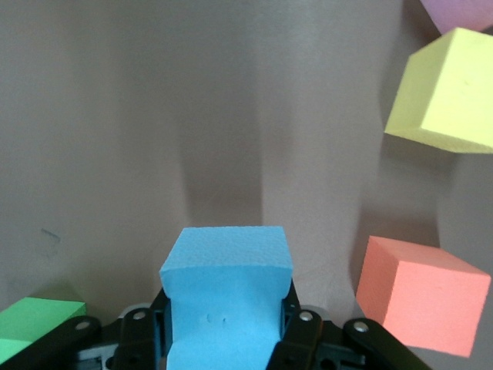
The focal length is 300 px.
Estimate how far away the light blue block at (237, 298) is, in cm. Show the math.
Actual span ≈ 5.1 cm
Endpoints: (169, 298), (283, 298)
Span in pixels = 283 - 169 = 114 px
Depth = focal length × actual span / span in pixels = 300 × 5.1 / 114 = 13.4 cm
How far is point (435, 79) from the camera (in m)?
0.185
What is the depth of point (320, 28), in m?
0.237
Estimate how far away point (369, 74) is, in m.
0.240
